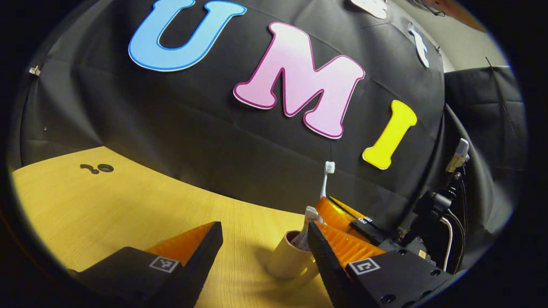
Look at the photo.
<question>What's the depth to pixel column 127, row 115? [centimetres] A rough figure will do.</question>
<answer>37</answer>
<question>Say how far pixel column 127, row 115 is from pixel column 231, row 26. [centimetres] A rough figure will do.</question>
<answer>43</answer>
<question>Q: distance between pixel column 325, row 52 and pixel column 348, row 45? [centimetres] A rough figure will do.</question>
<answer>10</answer>
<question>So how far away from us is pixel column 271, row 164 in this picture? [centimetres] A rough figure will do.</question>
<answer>52</answer>
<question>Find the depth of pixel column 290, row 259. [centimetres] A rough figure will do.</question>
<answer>25</answer>
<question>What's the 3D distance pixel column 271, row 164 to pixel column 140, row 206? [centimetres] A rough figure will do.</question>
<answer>38</answer>
